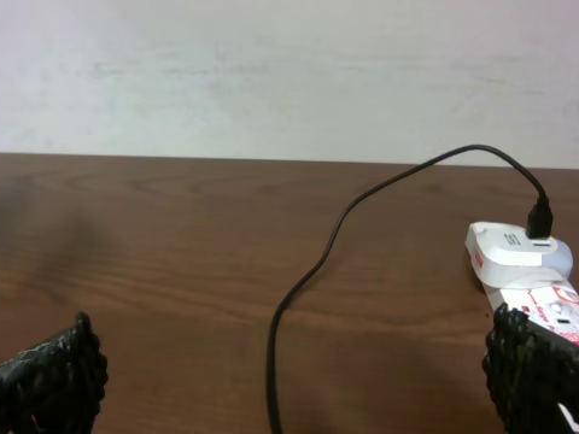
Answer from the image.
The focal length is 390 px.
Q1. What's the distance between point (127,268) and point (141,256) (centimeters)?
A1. 2.2 cm.

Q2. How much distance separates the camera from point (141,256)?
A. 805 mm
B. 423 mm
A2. B

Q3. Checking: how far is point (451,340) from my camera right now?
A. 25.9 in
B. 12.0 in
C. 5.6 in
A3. B

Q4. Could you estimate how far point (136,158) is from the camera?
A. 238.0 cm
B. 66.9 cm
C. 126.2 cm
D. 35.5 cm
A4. B

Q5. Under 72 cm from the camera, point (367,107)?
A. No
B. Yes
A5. B

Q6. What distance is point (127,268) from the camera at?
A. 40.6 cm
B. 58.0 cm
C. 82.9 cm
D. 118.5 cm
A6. A

